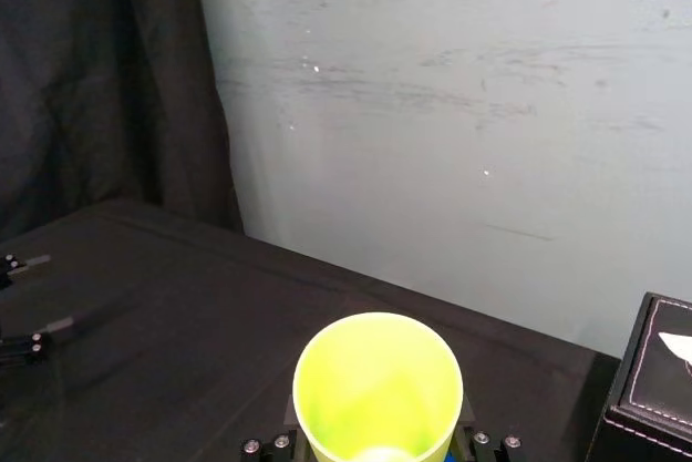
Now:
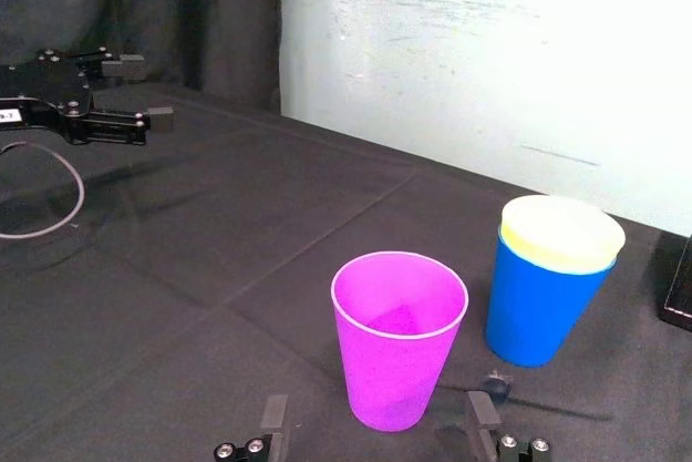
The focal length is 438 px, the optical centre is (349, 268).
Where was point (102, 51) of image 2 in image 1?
[10, 259]
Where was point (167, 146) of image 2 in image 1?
[111, 291]
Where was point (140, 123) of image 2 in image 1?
[36, 347]
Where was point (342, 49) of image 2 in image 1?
[293, 138]
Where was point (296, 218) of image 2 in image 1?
[220, 383]
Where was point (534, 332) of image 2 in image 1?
out of view
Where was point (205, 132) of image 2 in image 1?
[150, 265]
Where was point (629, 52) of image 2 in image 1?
[560, 136]
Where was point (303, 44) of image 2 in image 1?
[257, 134]
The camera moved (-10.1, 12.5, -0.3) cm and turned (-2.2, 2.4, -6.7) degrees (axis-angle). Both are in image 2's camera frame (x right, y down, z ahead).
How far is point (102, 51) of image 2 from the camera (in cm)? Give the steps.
Match in image 1: (10, 259)
Lens distortion: small
Corrected for the turn = (10, 259) rotated by (2.2, -2.4, 6.7) degrees = (-17, 199)
Parallax in y = 199 − 51 = 148 px
Pixels from centre = 199 − 268 = -69 px
Depth = (focal length × move down − pixels from centre × move ahead) ÷ parallax = (438 × 12.5 − (-69) × (-0.3)) ÷ 148 = (5475 − 20.7) ÷ 148 = 5454.3 ÷ 148 = 36.9 cm
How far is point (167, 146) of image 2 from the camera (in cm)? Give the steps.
Match in image 1: (111, 291)
Lens distortion: small
Corrected for the turn = (111, 291) rotated by (2.2, -2.4, 6.7) degrees = (87, 245)
Parallax in y = 245 − 146 = 99 px
Pixels from centre = 245 − 268 = -23 px
Depth = (focal length × move down − pixels from centre × move ahead) ÷ parallax = (438 × 12.5 − (-23) × (-0.3)) ÷ 99 = (5475 − 6.9) ÷ 99 = 5468.1 ÷ 99 = 55.2 cm
